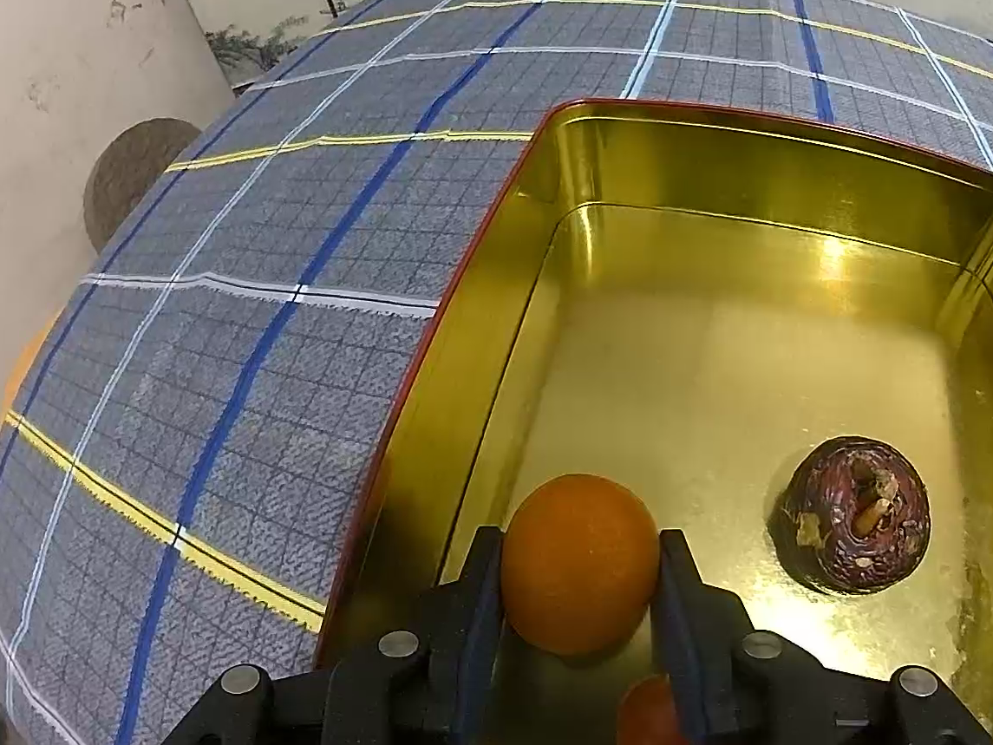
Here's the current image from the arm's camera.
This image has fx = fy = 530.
Checking: how far is the orange located at (x=581, y=546) from my camera right now in centimeters? Return JSON.
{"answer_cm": 10.2}
Before the grasp: does the orange located at (x=581, y=546) fit within a 1.8 centimeters grip aperture? Return JSON.
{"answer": false}
Depth estimate for the dark wrinkled fruit located at (x=851, y=523), please. Give it in centimeters. Return JSON.
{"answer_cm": 10.8}
What's the as-the-crow-flies distance from the dark wrinkled fruit located at (x=851, y=523) to the orange located at (x=581, y=546) in centimeters? Return JSON.
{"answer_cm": 6.2}
